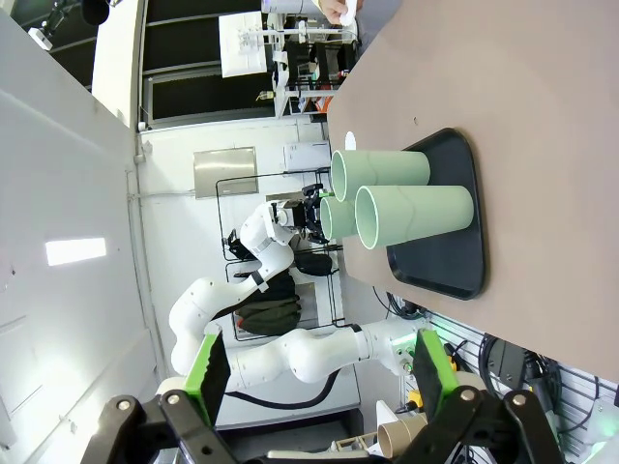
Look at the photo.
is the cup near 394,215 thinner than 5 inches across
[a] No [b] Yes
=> b
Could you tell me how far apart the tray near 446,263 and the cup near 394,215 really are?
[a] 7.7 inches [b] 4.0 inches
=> a
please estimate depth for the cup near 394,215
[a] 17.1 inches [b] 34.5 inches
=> a
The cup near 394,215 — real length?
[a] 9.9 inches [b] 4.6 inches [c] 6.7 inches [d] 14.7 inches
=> c
